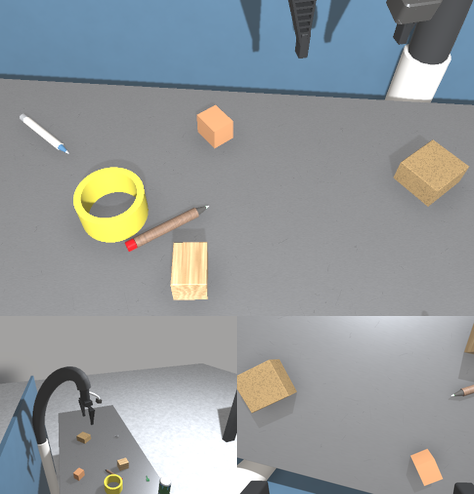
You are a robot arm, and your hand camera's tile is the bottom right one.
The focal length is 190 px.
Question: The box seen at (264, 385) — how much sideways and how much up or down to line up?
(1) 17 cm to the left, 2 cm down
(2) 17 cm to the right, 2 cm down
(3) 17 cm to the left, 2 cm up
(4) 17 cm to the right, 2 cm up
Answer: (3) 17 cm to the left, 2 cm up

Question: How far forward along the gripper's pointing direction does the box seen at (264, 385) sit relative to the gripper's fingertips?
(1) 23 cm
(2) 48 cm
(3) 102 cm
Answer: (1) 23 cm

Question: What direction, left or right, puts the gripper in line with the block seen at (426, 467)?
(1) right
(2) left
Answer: (1) right

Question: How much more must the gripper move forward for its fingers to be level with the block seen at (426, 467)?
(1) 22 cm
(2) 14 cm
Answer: (1) 22 cm

